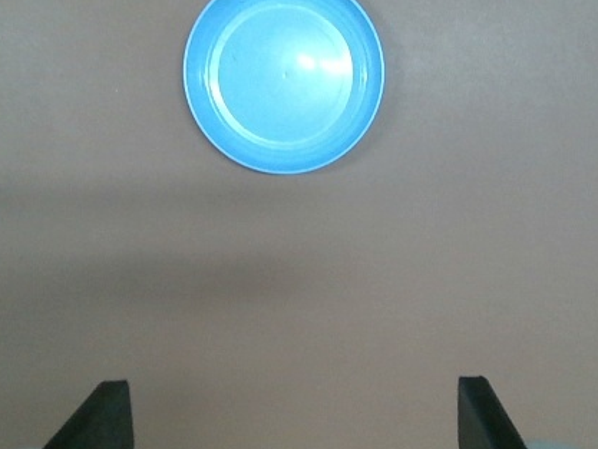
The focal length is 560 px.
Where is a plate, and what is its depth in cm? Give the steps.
Position in the image: (286, 72)
Edges: (184, 71), (383, 71)
Apparent size = 383 - 184 = 199 px
Real size ≈ 19.6 cm
Depth = focal length * real size / apparent size = 560 * 19.6 / 199 = 55.2 cm
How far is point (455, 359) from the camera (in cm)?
60.3
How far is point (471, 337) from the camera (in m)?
0.60
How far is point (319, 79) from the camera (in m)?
0.56
